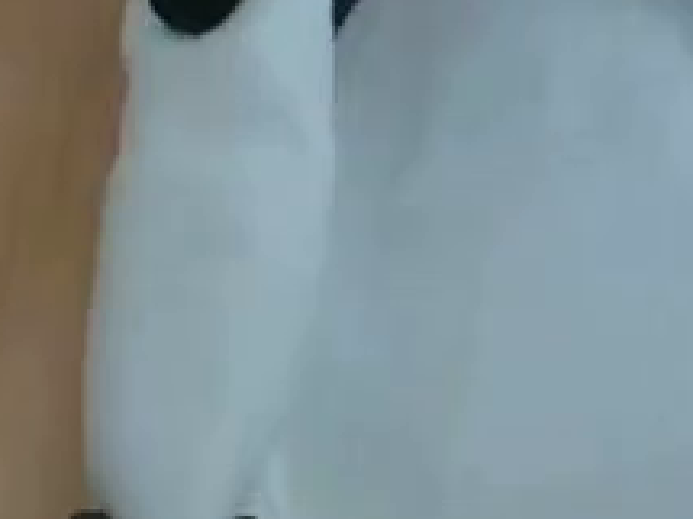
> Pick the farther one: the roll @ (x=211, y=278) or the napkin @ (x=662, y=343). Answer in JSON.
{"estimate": "napkin"}
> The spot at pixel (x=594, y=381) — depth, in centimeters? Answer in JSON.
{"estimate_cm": 14.5}
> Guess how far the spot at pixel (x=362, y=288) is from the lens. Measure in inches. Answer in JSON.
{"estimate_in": 5.6}
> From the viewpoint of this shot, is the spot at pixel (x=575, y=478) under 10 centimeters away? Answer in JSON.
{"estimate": false}
